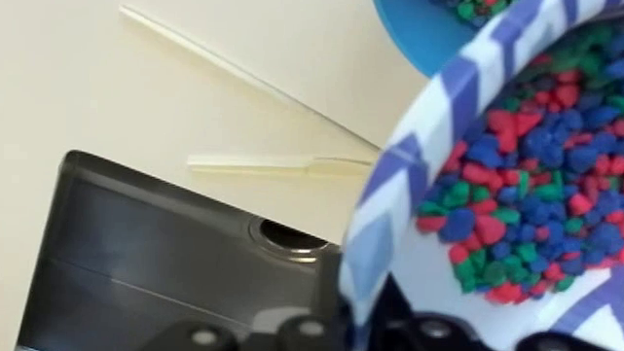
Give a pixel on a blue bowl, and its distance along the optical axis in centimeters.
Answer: column 401, row 17, 30.4 cm
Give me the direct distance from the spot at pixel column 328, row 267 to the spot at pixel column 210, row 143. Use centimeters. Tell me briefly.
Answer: approx 33.5 cm
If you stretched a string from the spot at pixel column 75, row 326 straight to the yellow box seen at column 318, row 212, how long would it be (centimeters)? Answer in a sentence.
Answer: I can't spot any yellow box.
